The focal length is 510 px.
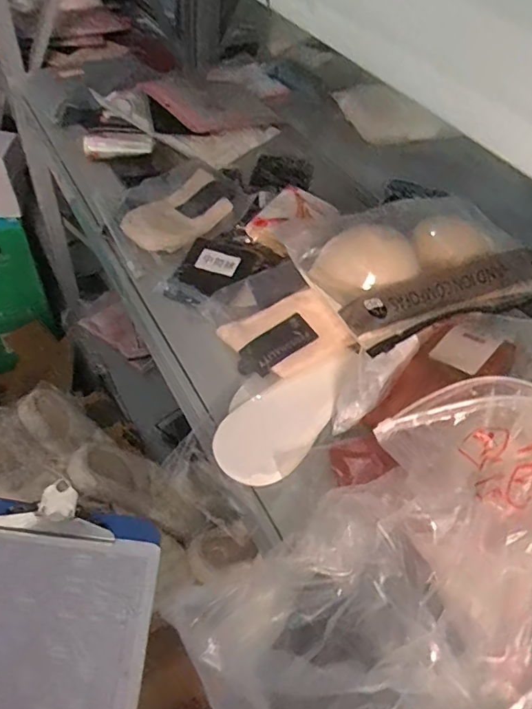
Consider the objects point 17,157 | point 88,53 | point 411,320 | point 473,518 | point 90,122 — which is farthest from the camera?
point 17,157

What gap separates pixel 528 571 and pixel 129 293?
1.637 feet

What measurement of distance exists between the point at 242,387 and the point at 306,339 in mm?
86

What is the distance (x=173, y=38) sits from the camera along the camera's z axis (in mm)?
1053

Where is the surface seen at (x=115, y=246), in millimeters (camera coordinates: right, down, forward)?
(-197, -141, 658)

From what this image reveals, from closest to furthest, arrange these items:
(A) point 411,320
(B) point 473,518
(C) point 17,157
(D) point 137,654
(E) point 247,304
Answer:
(B) point 473,518 < (D) point 137,654 < (A) point 411,320 < (E) point 247,304 < (C) point 17,157

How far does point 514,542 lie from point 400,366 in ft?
0.62

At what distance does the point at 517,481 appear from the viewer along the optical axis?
380 mm

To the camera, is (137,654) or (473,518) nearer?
(473,518)

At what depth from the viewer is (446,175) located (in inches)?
36.03

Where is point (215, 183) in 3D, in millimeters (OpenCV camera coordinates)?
(-71, -235, 702)

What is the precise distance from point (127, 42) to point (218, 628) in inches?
44.60

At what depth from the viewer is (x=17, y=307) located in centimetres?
151.5

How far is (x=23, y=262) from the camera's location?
1.39 meters

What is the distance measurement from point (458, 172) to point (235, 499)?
72.1cm

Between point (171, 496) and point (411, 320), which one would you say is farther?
point (171, 496)

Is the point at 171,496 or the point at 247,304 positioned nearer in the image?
the point at 247,304

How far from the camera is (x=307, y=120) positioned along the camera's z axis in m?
1.02

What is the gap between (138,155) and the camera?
762mm

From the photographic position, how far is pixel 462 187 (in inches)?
35.58

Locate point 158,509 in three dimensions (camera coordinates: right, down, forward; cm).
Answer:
(-17.9, 25.7, 82.8)

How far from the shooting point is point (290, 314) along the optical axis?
0.56m

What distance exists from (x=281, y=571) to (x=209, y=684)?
0.09 meters
